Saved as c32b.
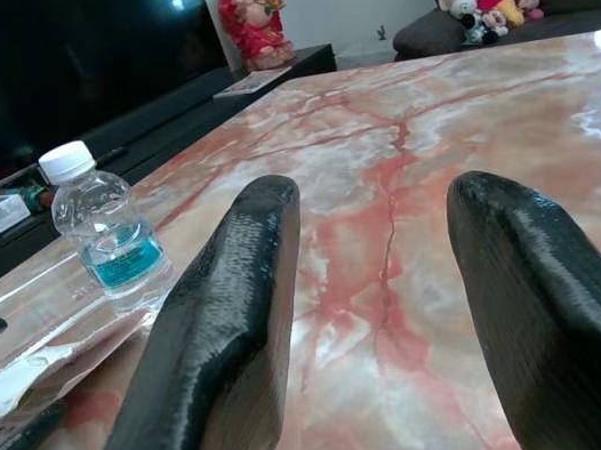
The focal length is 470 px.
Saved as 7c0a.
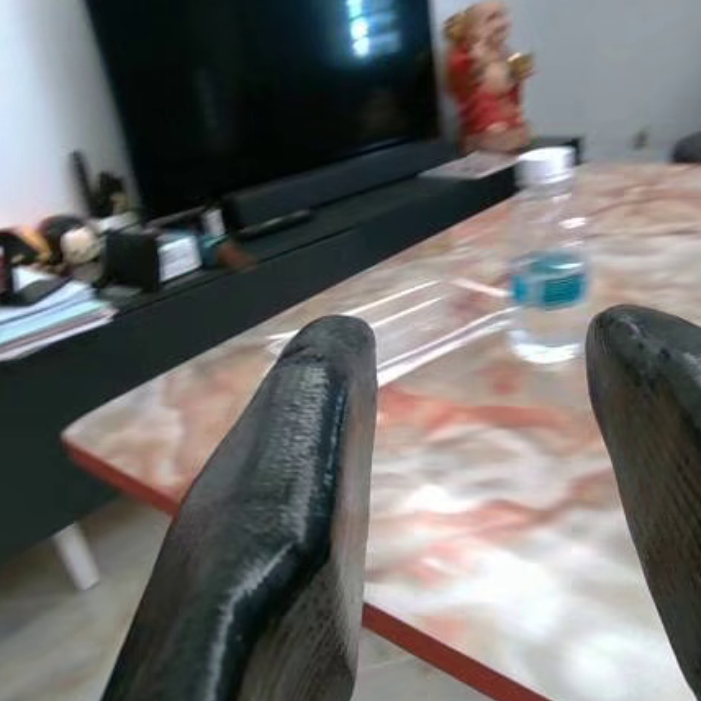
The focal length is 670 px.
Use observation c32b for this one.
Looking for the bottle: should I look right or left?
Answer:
Left
